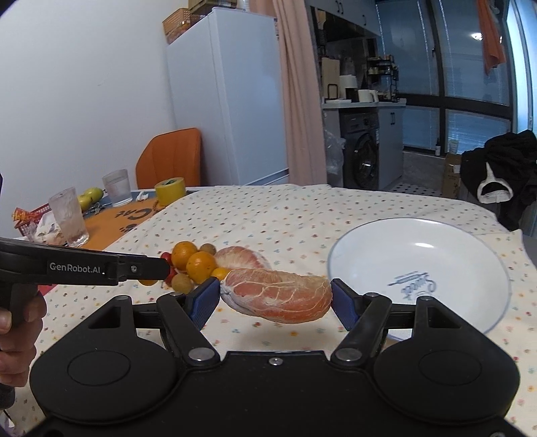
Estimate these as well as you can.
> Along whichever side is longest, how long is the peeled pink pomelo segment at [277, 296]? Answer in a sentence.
A ruler laid along the peeled pink pomelo segment at [277, 296] would read about 60 mm.
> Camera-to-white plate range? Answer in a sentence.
The z-distance from the camera to the white plate is 278 mm.
